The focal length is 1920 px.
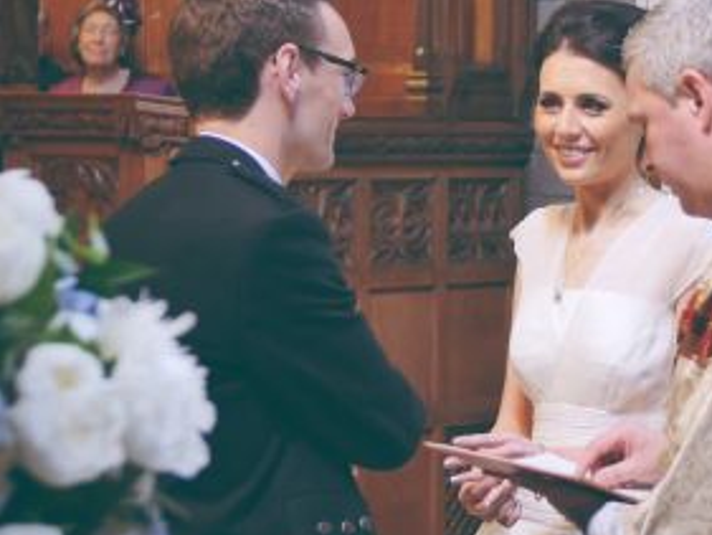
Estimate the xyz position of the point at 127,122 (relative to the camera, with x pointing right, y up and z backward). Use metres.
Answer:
(-0.54, 0.35, -4.67)

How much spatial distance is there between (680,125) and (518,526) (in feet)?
3.32

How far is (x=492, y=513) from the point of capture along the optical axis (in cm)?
314

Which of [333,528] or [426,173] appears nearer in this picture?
[333,528]

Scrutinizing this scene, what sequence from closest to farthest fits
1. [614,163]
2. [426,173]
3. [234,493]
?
1. [234,493]
2. [614,163]
3. [426,173]

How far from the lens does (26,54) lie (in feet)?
24.4

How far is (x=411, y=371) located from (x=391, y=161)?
69 cm

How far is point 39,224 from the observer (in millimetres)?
1454

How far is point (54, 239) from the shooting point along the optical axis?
1.49 m

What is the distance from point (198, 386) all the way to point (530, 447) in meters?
1.53

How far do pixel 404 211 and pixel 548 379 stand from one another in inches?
122

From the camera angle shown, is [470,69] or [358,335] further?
[470,69]

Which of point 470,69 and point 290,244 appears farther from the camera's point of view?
point 470,69

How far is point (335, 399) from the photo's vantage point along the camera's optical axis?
7.70ft

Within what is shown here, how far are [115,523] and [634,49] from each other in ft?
4.02

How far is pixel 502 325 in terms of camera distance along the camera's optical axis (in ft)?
21.8

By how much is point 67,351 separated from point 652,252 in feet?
6.33

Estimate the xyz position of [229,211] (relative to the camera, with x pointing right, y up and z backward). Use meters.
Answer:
(-0.15, 0.07, -2.39)

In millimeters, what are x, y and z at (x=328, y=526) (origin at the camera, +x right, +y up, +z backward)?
(-33, -315, -2367)

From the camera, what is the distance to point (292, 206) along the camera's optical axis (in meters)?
2.42

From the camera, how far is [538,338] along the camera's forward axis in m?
3.29

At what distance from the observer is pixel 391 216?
6.32 meters

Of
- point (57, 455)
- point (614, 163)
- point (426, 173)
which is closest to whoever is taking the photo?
point (57, 455)
